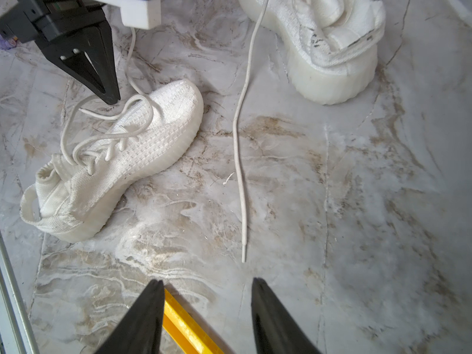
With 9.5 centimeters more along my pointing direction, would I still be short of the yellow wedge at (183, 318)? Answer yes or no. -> no
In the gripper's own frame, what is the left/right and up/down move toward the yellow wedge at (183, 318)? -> 0.026 meters to the left, 0.120 meters down
